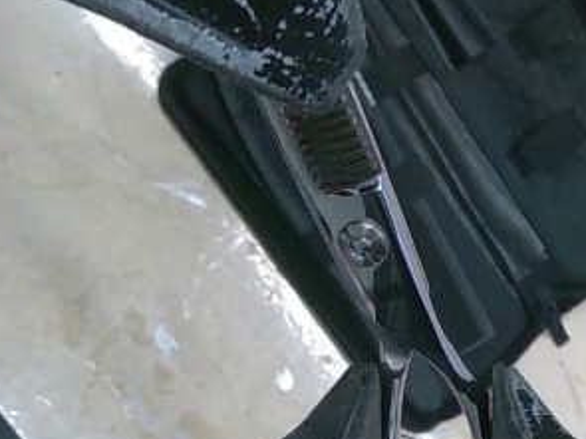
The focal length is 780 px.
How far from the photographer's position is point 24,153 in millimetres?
374

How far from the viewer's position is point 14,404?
0.361 metres

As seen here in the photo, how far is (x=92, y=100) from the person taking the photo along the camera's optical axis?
382mm

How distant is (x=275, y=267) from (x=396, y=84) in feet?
0.362

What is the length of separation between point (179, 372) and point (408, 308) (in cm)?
25.9

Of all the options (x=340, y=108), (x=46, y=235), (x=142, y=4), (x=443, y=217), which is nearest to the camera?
(x=142, y=4)

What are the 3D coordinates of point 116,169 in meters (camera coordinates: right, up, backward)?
(-0.078, 0.022, -0.380)

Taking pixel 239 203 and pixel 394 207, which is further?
pixel 239 203

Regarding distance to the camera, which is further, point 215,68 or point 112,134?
point 112,134

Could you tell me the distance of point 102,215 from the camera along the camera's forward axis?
376 millimetres

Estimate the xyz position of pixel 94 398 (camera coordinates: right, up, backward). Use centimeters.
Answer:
(-8.8, -8.1, -36.7)

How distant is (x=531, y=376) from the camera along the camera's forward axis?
15.97 inches

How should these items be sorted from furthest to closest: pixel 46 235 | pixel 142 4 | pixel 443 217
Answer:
pixel 443 217 → pixel 46 235 → pixel 142 4

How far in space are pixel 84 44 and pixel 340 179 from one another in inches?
11.27

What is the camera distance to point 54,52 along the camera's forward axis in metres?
0.381

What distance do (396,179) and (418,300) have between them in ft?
0.874

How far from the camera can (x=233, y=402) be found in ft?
1.237

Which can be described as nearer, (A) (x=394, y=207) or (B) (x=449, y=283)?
(A) (x=394, y=207)

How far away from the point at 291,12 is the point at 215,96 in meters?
0.287

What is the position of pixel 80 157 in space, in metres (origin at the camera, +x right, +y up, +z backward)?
(-0.093, 0.027, -0.378)

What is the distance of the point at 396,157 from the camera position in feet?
1.299

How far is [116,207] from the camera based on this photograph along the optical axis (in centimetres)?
37.8

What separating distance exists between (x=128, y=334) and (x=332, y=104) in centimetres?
28.2
